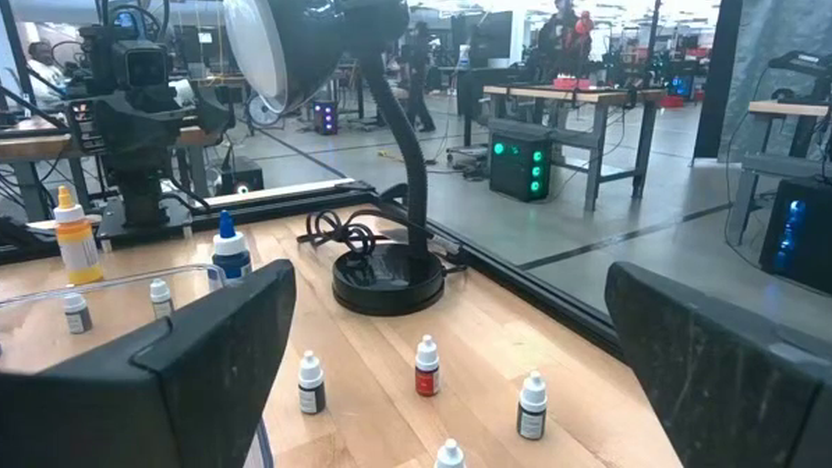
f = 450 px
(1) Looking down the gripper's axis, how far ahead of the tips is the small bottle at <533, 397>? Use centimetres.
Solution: Around 14.8 cm.
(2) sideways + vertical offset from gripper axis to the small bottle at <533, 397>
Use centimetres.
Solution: Right 7.7 cm and down 16.7 cm.
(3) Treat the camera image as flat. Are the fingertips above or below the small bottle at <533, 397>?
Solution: Above.
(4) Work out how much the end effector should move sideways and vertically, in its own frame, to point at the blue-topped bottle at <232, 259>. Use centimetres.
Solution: Left 17.3 cm and down 12.9 cm.
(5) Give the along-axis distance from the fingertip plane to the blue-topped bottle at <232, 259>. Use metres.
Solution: Around 0.286 m.
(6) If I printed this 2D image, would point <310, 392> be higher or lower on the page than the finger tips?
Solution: Lower.
